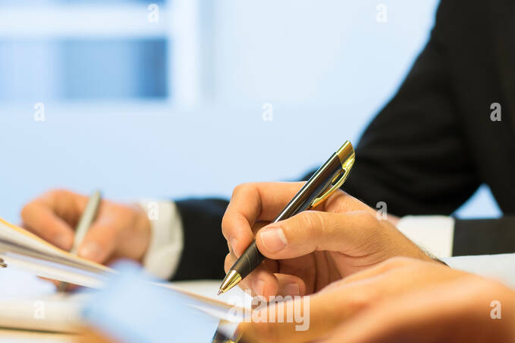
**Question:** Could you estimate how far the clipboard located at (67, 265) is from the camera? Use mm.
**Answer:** 704 millimetres.

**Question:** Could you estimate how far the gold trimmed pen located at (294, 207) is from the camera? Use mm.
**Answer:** 798 millimetres.

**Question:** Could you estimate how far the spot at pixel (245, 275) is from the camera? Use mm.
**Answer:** 776 millimetres.

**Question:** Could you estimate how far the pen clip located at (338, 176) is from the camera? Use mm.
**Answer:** 807 millimetres.

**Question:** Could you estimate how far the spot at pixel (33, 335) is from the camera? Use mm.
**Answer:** 804 millimetres.

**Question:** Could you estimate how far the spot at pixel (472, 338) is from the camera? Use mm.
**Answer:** 456 millimetres.

